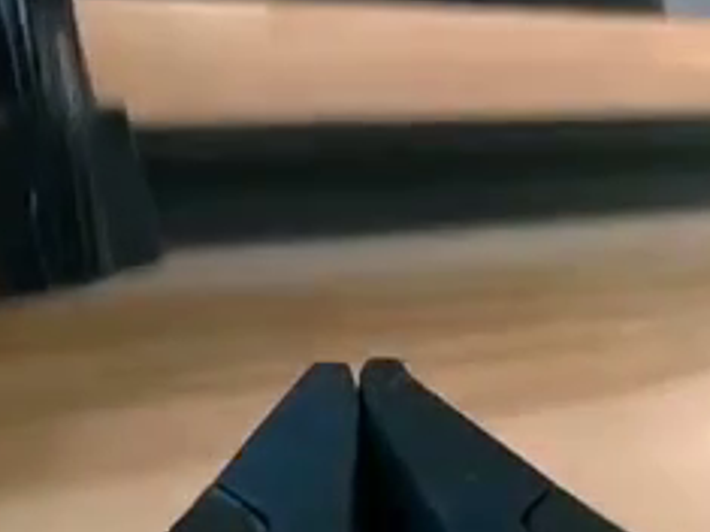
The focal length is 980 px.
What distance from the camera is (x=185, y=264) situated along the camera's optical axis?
168mm

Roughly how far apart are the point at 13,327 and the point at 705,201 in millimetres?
154

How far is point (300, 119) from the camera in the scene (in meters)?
0.167

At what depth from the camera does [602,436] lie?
0.688 ft

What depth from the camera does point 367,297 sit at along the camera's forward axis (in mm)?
185

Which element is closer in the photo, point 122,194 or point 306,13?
point 122,194

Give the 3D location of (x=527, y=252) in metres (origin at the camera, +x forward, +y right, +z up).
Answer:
(0.204, 0.035, 0.003)

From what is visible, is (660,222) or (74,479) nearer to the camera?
(74,479)

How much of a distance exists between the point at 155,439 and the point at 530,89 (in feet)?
0.318

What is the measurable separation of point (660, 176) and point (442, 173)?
0.057 metres

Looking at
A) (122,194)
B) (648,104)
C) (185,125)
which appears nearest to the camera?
(122,194)

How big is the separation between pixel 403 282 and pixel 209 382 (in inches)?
1.71

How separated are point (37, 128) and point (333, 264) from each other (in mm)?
72

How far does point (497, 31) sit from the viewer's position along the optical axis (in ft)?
0.640

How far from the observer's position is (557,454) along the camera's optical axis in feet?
0.668

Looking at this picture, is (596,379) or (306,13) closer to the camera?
(306,13)

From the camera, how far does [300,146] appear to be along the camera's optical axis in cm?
16.6

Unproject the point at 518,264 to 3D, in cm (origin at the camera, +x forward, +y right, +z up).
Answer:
(20.3, 3.3, 0.0)

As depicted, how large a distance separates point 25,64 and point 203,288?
0.059 m

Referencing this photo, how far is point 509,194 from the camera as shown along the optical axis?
20.1cm

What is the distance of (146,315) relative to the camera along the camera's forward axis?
164 mm

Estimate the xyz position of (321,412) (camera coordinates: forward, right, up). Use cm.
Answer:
(9.0, -0.3, -1.3)

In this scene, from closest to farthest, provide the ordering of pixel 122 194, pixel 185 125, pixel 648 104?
pixel 122 194, pixel 185 125, pixel 648 104
